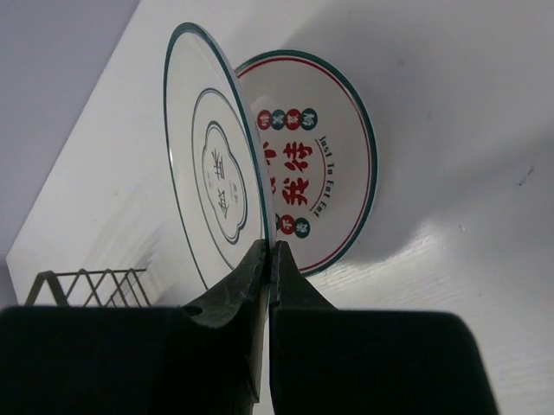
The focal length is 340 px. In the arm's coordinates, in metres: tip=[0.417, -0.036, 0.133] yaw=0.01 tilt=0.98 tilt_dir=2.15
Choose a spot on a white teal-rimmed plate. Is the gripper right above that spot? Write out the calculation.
White teal-rimmed plate: pixel (212, 173)
Going straight down, the gripper lands at: (378, 221)
Gap right in the picture ≈ -0.075 m
Gap up in the picture ≈ 0.033 m
Picture right, in the arm's axes = (cos(yaw), sin(yaw)) = (cos(0.01), sin(0.01)) = (1.000, 0.010)
Picture up, in the arm's axes = (-sin(yaw), cos(yaw)) = (-0.010, 1.000)
Move = gap right * picture right + gap up * picture up = -0.075 * (1.000, 0.010) + 0.033 * (-0.010, 1.000) = (-0.075, 0.032) m
Goal = tip + move = (0.417, -0.036) + (-0.075, 0.032) = (0.342, -0.004) m
Length of the move = sqrt((-0.075)^2 + 0.032^2) = 0.082 m
Lined up (within 0.02 m)? 0.082 >= 0.02, so no
